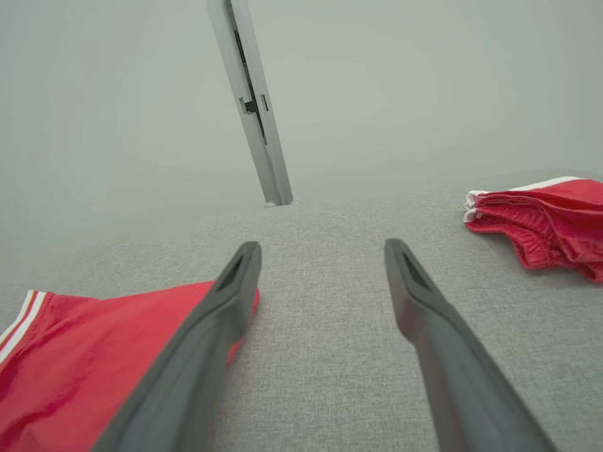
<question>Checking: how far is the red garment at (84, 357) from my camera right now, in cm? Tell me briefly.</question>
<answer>Roughly 22.5 cm from the viewpoint.</answer>
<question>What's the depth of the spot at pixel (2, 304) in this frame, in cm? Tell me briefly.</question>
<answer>The spot at pixel (2, 304) sits about 38.4 cm away.</answer>
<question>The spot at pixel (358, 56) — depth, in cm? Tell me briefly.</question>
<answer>Close to 63.2 cm.</answer>
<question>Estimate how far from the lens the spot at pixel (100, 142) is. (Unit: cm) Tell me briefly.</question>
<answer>Roughly 78.0 cm from the viewpoint.</answer>
